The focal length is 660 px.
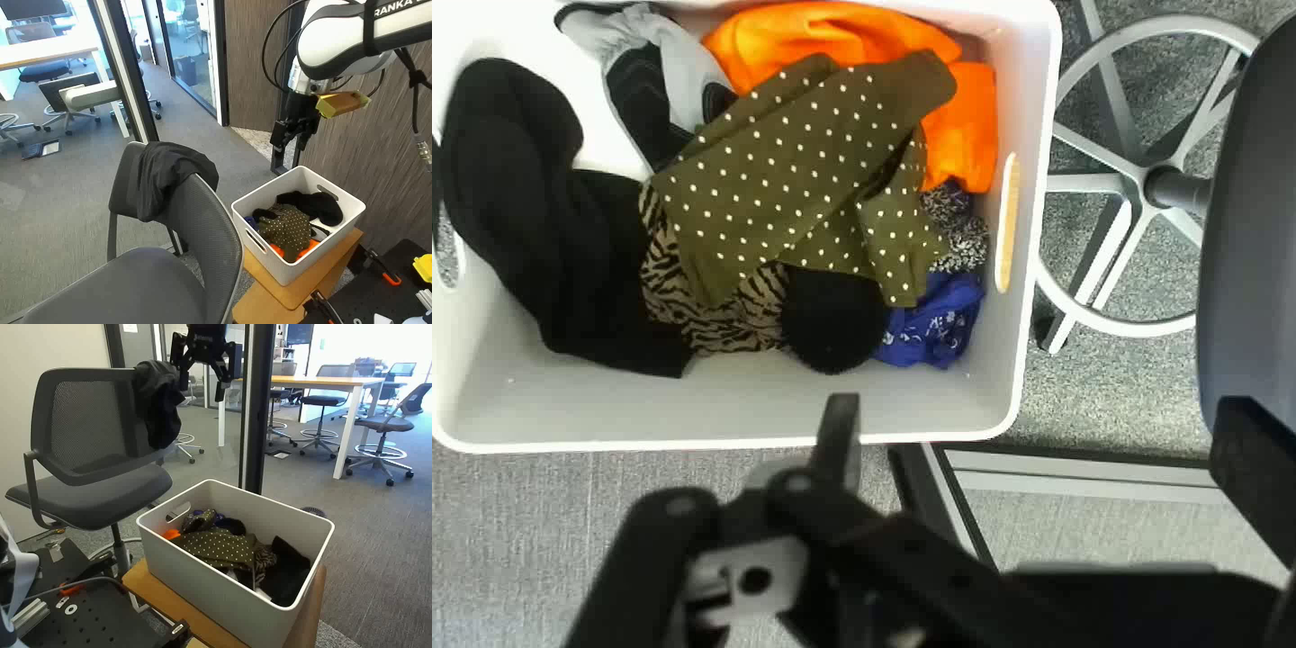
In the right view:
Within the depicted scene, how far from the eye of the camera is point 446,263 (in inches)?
17.02

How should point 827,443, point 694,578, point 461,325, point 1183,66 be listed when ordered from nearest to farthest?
point 694,578 → point 827,443 → point 461,325 → point 1183,66

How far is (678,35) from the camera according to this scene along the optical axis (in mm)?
453

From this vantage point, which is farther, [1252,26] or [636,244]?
[1252,26]

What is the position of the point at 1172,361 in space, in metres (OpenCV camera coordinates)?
(0.664, 0.080, 1.373)

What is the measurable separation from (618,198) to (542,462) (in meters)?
0.97

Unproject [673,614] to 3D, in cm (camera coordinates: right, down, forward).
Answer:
(-2.4, 3.8, 8.7)

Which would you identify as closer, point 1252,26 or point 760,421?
point 760,421

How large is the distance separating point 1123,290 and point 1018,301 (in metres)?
0.97

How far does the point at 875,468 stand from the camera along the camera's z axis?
1.43 meters

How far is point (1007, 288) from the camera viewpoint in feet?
1.54

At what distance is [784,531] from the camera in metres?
0.11

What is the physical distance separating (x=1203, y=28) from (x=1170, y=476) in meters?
0.93

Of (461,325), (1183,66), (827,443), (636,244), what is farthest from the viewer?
(1183,66)

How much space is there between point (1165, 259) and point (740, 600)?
1359 mm

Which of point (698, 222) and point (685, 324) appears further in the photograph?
point (685, 324)

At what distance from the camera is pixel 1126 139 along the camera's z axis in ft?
3.46

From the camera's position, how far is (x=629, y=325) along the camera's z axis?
0.53m

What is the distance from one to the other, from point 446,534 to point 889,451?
34.54 inches

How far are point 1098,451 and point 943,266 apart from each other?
3.607ft

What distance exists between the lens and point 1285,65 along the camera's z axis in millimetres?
509

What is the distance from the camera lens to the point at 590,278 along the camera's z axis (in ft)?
1.69

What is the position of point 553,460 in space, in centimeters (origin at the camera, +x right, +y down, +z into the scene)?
(-58.8, 26.1, 130.9)
